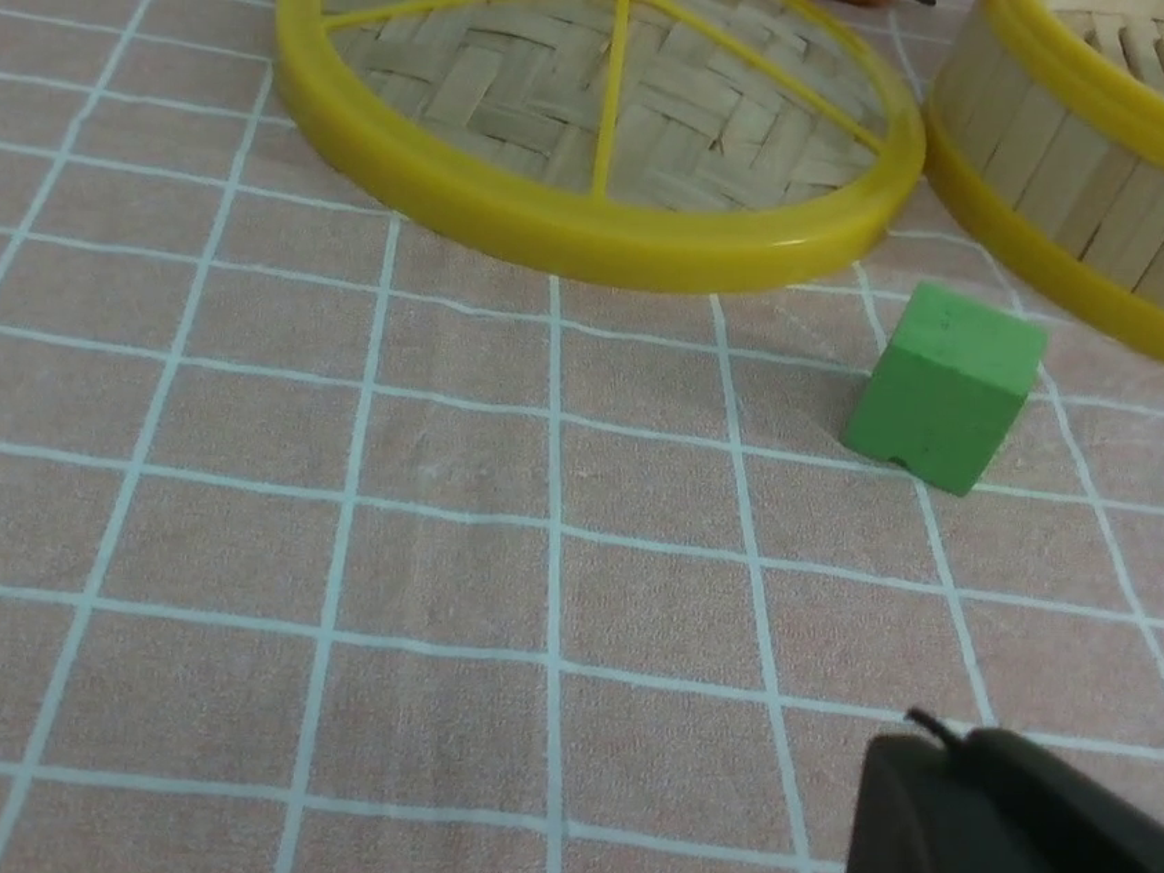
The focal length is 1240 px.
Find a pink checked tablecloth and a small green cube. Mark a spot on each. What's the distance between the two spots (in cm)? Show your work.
Pink checked tablecloth: at (122, 622), depth ≈ 24.7 cm
Small green cube: at (945, 385), depth ≈ 30.5 cm
Gap in the image plane ≈ 19.3 cm
Depth gap = 30.5 - 24.7 = 5.8 cm
Total distance = sqrt(gap in the image plane^2 + depth gap^2) = sqrt(19.3^2 + 5.8^2) = 20.2 cm
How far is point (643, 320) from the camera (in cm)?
35.0
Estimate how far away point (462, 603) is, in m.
0.27
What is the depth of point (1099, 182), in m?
0.37
